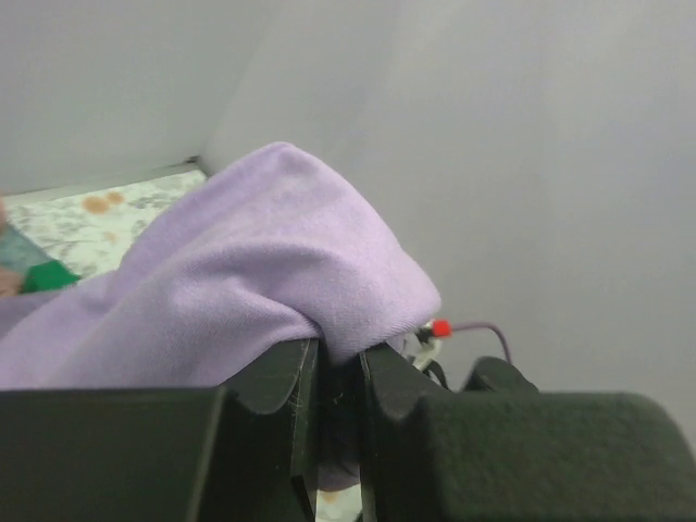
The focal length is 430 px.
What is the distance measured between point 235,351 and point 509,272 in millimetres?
643

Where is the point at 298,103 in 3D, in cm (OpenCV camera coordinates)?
(-7.5, -29.5, 77.9)

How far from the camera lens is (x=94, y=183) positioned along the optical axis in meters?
0.748

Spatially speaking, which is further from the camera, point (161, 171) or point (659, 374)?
point (161, 171)

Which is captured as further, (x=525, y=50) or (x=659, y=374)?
(x=659, y=374)

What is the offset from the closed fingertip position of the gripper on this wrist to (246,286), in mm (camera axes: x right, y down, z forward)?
(-24, -12, -31)

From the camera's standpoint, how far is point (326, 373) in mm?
108

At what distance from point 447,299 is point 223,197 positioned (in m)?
0.646

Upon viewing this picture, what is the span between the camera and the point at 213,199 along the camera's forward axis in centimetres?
16.3

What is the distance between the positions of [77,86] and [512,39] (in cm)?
60.4

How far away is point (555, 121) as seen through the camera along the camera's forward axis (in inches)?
22.64

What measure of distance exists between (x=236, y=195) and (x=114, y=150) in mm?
707

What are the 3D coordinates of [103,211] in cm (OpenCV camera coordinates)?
(-40.4, -9.2, 72.5)

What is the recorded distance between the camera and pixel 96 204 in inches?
28.49

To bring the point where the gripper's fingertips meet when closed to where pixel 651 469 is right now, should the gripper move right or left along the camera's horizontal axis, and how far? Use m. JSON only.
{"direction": "right", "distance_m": 0.023}

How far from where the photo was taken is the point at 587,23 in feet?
1.715

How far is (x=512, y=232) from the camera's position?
0.656 m

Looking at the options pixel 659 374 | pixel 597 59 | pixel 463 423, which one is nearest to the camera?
pixel 463 423

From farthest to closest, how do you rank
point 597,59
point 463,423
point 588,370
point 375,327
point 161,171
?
1. point 161,171
2. point 588,370
3. point 597,59
4. point 375,327
5. point 463,423

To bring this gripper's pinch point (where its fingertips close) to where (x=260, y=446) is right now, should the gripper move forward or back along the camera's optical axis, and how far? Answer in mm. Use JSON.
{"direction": "back", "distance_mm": 100}

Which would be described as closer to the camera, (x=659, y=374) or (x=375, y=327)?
(x=375, y=327)

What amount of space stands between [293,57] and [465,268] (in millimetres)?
478

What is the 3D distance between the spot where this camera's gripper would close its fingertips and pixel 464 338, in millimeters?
669

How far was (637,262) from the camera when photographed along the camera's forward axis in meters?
0.578

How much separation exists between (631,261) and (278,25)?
680mm

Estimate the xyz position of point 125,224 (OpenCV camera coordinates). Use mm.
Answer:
(-371, -70, 735)

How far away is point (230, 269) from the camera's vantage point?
0.120m
